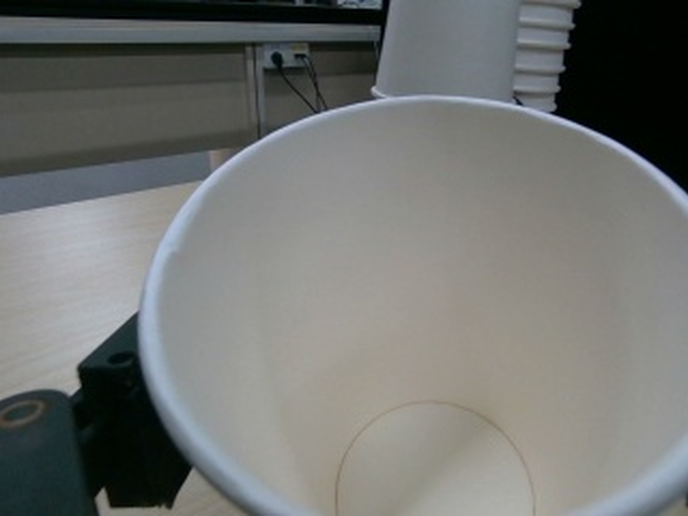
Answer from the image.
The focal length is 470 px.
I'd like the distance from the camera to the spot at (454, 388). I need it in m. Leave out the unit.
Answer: 0.156
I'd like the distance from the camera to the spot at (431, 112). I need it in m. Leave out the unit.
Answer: 0.100
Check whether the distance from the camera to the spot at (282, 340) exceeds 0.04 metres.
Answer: yep
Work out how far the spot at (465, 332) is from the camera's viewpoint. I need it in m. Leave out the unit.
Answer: 0.139
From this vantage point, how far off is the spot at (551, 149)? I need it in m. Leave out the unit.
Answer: 0.092
